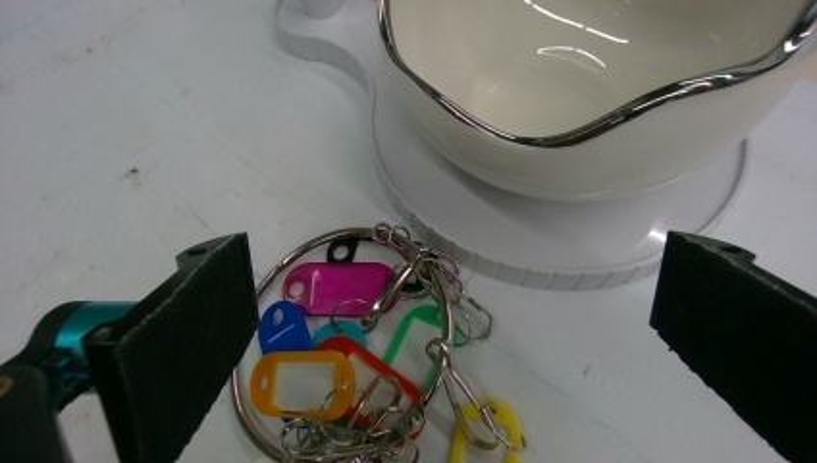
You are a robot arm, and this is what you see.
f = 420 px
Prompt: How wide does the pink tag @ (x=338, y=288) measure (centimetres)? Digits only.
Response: 2.1

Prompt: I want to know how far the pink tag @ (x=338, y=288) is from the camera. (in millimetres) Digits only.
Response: 166

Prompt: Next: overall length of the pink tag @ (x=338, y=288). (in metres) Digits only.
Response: 0.042

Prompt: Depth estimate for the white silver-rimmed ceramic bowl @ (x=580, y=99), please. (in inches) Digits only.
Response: 7.4

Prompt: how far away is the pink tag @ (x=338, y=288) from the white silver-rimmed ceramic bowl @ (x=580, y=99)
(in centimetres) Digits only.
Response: 13.5

